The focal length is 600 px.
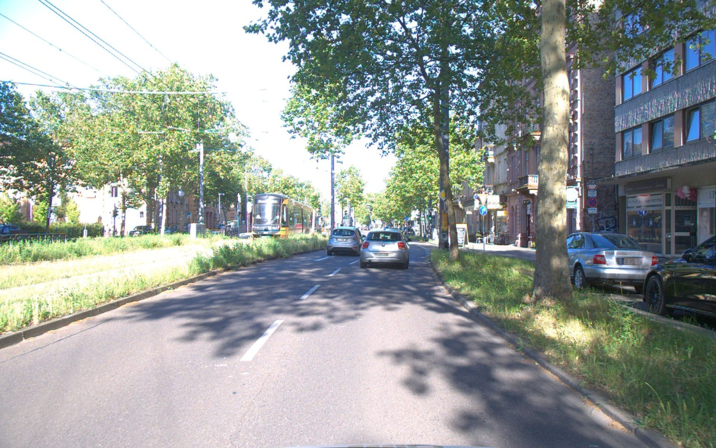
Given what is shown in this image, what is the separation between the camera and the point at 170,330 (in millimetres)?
8750

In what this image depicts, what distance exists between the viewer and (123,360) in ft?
22.5

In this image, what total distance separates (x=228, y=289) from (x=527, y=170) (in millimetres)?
38879

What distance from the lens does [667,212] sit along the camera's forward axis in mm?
26524

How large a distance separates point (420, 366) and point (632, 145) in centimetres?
2677

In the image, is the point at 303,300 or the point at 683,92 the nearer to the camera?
the point at 303,300

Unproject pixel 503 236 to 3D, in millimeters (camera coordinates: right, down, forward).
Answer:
(12668, 1364, 54680)

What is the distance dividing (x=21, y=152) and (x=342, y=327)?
134ft

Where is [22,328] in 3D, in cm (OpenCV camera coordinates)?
(-448, 136, 791)

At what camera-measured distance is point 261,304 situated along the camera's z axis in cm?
1181

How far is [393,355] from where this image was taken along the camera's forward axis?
7.19 metres

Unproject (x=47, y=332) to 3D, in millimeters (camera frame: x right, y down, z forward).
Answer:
(-4348, 1472, 8283)

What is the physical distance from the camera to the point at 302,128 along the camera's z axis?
4134cm

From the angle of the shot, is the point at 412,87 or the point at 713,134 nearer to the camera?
the point at 713,134

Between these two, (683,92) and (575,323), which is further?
(683,92)

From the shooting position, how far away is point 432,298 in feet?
43.5

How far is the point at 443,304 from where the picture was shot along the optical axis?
477 inches

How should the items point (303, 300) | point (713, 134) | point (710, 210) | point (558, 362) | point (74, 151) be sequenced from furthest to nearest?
point (74, 151) > point (710, 210) > point (713, 134) > point (303, 300) > point (558, 362)

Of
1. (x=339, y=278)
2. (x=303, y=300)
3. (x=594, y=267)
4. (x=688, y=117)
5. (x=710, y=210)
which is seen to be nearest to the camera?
(x=303, y=300)

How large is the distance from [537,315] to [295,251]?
21.3m

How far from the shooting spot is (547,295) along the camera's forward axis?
1008cm

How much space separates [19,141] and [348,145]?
865 inches

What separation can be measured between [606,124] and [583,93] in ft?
7.33
